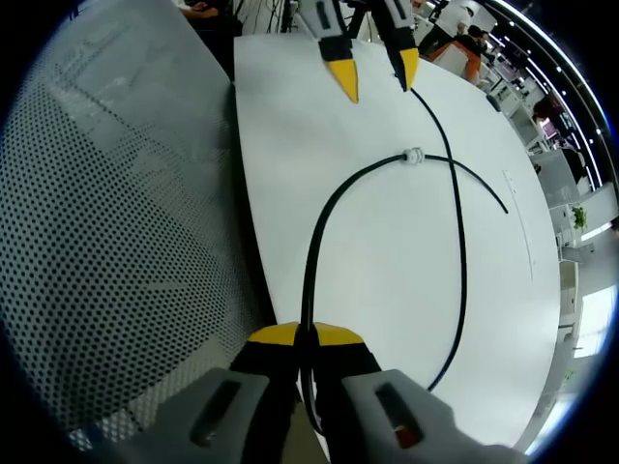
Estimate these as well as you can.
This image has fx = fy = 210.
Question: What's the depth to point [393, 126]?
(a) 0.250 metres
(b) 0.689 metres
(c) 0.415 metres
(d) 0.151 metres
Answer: a

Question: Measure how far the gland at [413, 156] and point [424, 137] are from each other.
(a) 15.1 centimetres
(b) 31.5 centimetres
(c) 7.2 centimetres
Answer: c

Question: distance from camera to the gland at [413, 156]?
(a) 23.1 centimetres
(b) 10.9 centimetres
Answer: a

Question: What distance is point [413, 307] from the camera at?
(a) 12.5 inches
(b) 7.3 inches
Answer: b

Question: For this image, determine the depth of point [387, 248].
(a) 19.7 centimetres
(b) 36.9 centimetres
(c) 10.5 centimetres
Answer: a

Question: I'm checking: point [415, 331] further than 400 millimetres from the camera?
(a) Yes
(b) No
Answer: b

